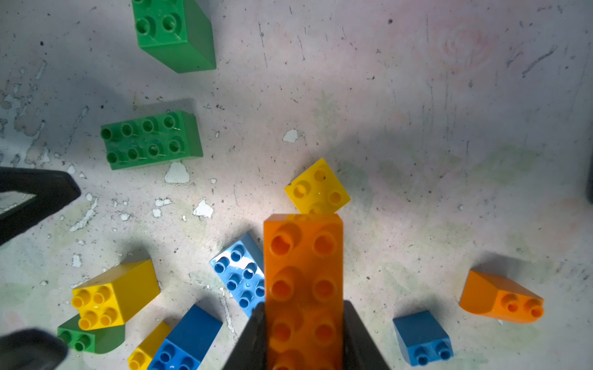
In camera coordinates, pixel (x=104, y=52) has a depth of 17 cm.
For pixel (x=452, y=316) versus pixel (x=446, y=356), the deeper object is pixel (x=452, y=316).
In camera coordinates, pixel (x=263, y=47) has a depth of 16 cm.
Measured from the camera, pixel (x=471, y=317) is 18 cm away.
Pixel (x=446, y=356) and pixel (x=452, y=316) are 4 cm apart.
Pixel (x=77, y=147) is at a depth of 18 cm.
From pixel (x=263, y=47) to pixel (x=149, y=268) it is 20 cm.
